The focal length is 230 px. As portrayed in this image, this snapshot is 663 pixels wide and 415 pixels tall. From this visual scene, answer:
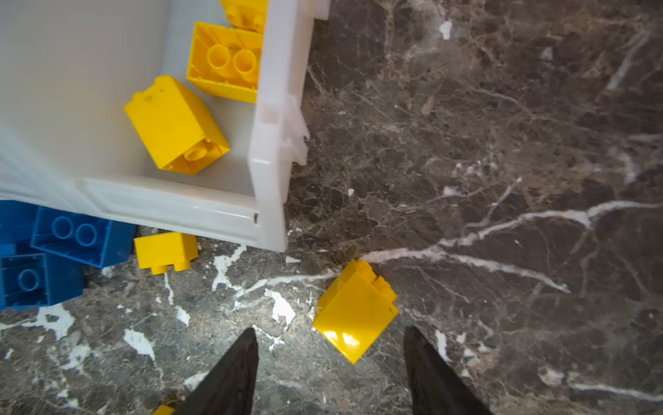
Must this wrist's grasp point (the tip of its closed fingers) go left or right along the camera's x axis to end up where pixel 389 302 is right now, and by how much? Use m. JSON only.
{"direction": "right", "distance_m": 0.034}

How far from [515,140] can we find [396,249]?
104 mm

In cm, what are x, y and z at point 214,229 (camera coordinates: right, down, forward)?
(-6.3, 1.2, 12.7)

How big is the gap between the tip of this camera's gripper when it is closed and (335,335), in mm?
40

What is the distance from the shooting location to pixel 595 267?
6.09 inches

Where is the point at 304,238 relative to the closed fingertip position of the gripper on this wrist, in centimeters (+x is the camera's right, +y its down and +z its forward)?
(-1.7, -3.0, 6.8)

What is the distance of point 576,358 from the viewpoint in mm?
156

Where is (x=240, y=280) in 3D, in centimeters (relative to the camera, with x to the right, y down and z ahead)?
(-6.3, 4.9, 16.5)

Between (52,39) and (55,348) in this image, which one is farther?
(55,348)

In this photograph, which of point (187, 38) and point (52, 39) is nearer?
point (52, 39)

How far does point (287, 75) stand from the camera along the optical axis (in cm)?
8.3

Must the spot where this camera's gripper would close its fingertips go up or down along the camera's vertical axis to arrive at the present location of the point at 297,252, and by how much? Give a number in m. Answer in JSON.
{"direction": "up", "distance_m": 0.021}

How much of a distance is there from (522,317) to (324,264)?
5.45 inches

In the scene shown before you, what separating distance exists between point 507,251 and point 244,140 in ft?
0.624

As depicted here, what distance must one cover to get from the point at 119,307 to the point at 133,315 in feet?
0.039

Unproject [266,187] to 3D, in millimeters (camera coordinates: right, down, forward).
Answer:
(-25, -7, 93)

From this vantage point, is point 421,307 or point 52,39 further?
point 421,307

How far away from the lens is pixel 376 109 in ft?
0.519

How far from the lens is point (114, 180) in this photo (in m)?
0.123

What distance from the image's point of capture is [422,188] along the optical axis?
0.158 metres

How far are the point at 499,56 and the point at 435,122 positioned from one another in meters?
0.058

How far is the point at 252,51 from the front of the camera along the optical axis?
0.140 m

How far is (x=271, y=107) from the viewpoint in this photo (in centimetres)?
8.2

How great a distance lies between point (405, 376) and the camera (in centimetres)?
16.2
